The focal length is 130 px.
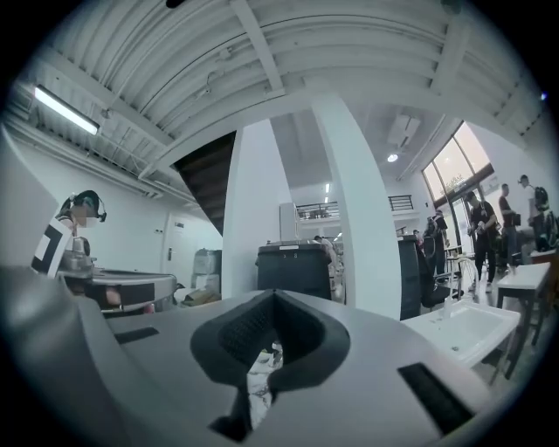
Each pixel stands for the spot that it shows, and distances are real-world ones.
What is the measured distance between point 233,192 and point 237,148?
0.519 m

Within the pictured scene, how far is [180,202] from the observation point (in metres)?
3.064

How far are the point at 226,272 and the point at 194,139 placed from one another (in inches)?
64.17

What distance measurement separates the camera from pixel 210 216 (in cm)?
262.2

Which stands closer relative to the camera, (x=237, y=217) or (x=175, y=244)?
(x=237, y=217)

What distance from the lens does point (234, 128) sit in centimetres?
126.6

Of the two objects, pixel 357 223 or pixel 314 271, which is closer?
pixel 357 223

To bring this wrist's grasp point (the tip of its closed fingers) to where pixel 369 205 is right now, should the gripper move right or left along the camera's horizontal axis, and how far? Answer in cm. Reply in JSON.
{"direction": "right", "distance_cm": 41.9}

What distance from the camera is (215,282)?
1592 mm

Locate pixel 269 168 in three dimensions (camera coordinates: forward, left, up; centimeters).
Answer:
(203.9, 10.8, 92.8)

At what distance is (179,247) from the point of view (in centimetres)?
296.5

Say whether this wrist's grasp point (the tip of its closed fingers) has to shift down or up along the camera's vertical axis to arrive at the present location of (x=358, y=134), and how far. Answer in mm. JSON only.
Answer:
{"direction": "up", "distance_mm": 583}

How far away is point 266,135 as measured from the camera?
6.827 feet

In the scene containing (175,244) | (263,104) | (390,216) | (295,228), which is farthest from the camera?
(175,244)

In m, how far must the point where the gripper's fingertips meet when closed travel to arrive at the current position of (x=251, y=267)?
1.152

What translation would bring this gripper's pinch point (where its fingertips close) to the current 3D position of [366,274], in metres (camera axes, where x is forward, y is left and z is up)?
(0.351, -0.374, -0.145)

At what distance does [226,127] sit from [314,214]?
513.5cm

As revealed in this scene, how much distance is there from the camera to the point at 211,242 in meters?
3.984

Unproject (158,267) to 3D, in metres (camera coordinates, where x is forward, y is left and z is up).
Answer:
(2.369, 2.704, -0.958)

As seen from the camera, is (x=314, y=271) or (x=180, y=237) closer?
(x=314, y=271)

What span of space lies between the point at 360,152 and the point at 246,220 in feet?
3.319

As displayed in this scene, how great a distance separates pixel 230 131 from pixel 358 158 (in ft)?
4.645

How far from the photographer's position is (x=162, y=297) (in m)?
0.108

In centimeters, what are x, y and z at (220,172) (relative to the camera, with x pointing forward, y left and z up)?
(194.8, 89.3, 86.4)

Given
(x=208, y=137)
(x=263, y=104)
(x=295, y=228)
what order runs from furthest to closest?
(x=295, y=228) > (x=208, y=137) > (x=263, y=104)

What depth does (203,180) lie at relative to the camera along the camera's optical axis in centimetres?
207.1

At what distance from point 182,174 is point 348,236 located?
8.368 ft
